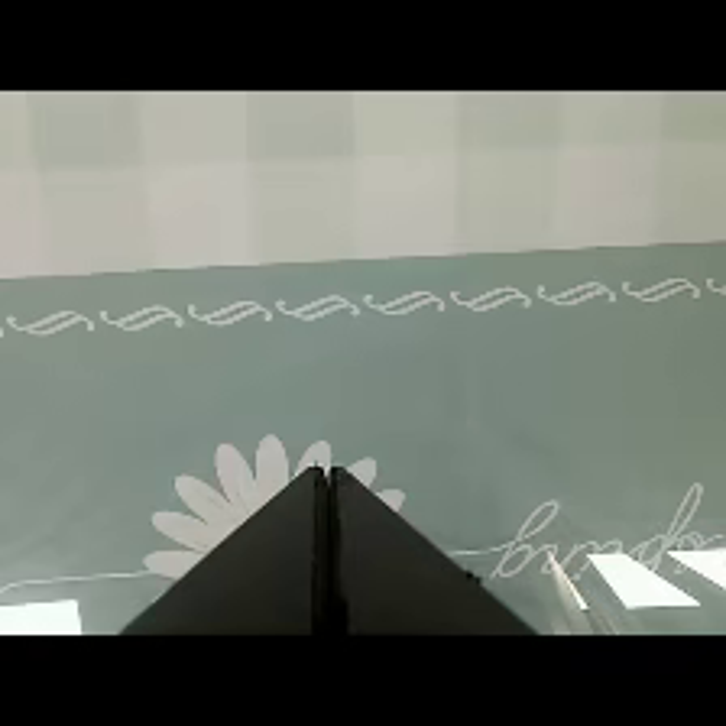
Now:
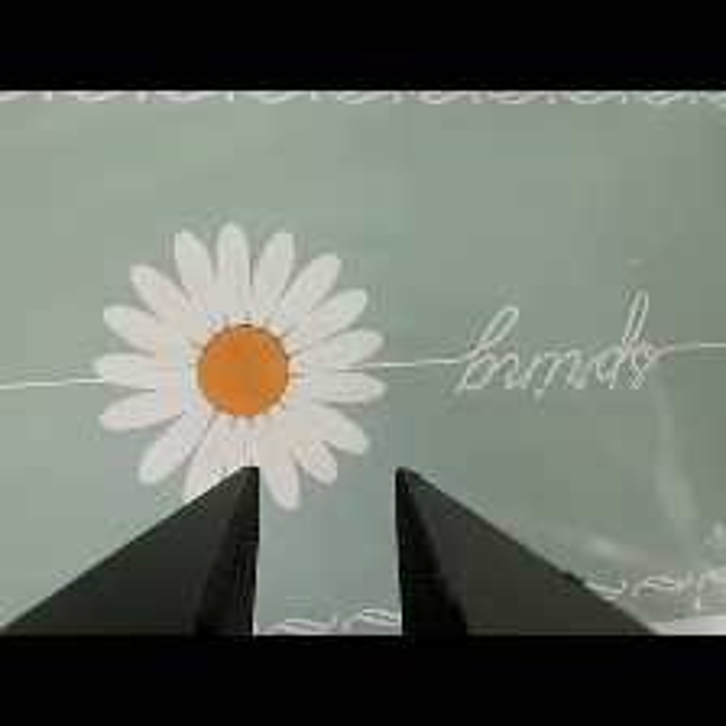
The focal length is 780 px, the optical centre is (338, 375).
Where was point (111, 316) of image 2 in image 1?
[158, 519]
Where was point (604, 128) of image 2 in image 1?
[671, 322]
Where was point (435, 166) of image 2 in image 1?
[480, 371]
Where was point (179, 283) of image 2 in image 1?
[221, 489]
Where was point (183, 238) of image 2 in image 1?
[222, 450]
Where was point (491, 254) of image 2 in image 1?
[534, 452]
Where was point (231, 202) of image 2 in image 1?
[269, 415]
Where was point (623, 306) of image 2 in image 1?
[674, 496]
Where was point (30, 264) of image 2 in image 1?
[82, 476]
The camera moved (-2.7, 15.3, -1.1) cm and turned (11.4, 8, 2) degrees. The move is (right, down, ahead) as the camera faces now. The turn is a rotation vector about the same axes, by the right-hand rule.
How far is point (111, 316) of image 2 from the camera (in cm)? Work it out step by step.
Same point in image 1: (158, 519)
Lens distortion: small
With the camera's turn undone = (158, 519) rotated by (-11.4, -8, -2) degrees = (32, 708)
Disparity in y = 708 - 316 = 392 px
Pixels from centre = 708 - 375 = 333 px
Depth = (focal length · move down - pixels from centre · move ahead) / disparity = (780 · 15.3 - 333 · (-1.1)) / 392 = (11934 - (-366.3)) / 392 = 12300.3 / 392 = 31.4 cm
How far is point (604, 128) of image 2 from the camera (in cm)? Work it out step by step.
Same point in image 1: (671, 322)
Lens distortion: small
With the camera's turn undone = (671, 322) rotated by (-11.4, -8, -2) degrees = (550, 468)
Disparity in y = 468 - 128 = 340 px
Pixels from centre = 468 - 375 = 93 px
Depth = (focal length · move down - pixels from centre · move ahead) / disparity = (780 · 15.3 - 93 · (-1.1)) / 340 = (11934 - (-102.3)) / 340 = 12036.3 / 340 = 35.4 cm
